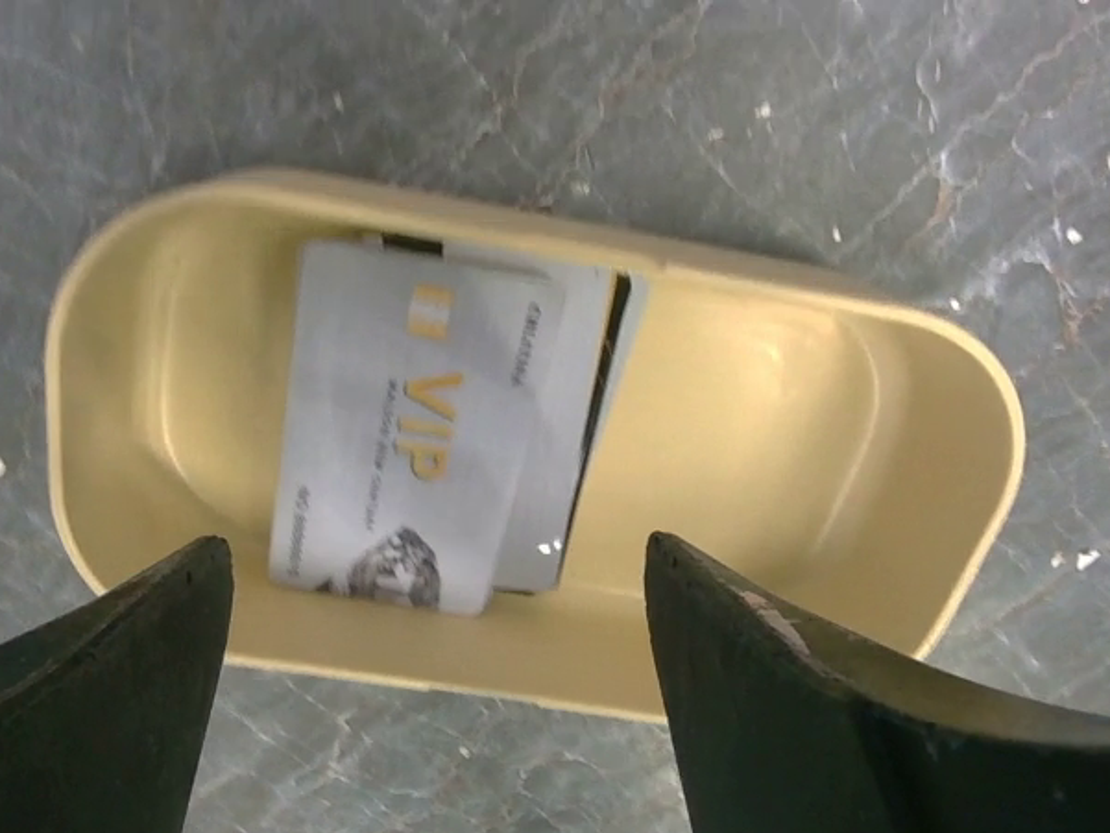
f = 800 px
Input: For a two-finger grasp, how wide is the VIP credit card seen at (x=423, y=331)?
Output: 5.5 centimetres
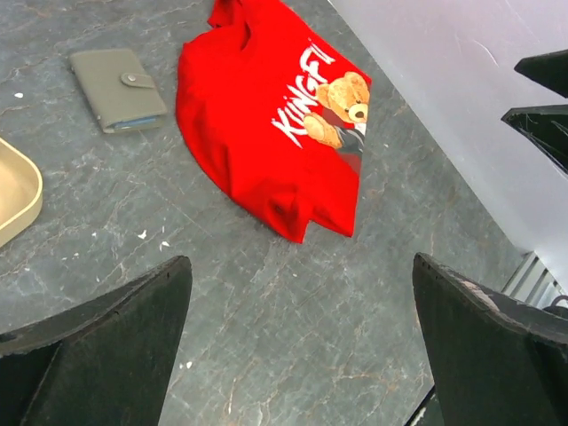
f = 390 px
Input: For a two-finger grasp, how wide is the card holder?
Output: 7.9 centimetres
